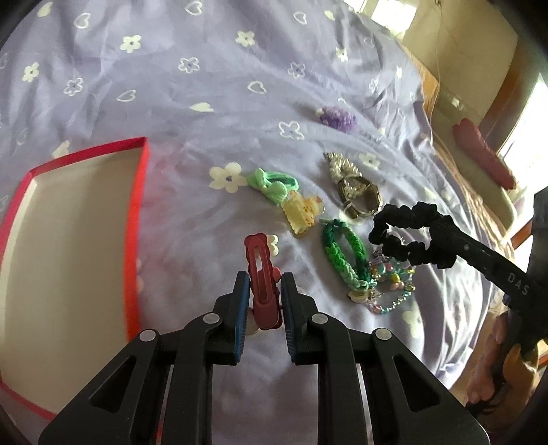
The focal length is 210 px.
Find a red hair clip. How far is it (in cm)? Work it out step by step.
Position in the image: (260, 274)
Edge pixels: (258, 232), (271, 329)
Span in pixels = sqrt((271 - 258)^2 + (329 - 232)^2) = 98 px
Actual span ≈ 6.0 cm
Depth = focal length * actual span / span in pixels = 210 * 6.0 / 98 = 12.9 cm
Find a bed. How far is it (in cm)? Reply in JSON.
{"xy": [205, 85], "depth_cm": 31.8}
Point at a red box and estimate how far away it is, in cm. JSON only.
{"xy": [136, 205], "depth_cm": 16.7}
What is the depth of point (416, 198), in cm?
30.3
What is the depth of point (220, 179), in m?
0.223
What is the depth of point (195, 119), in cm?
26.4
